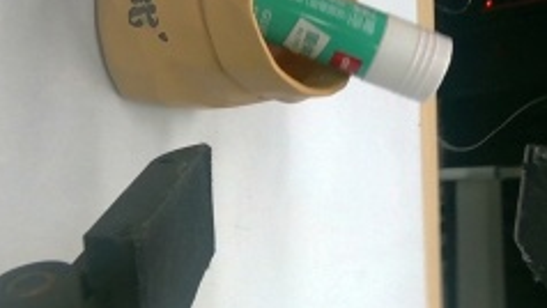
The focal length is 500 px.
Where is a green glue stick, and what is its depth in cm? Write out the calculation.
Pixel: (313, 21)
Opposite edges: (331, 64), (355, 2)
Size in the image = √((355 − 331)² + (64 − 2)²) = 66 px
Physical size ≈ 2.2 cm
Depth = focal length × physical size ÷ size in the image = 500 × 2.2 ÷ 66 = 16.7 cm
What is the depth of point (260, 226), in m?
0.257
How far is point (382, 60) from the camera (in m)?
0.172
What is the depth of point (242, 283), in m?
0.243
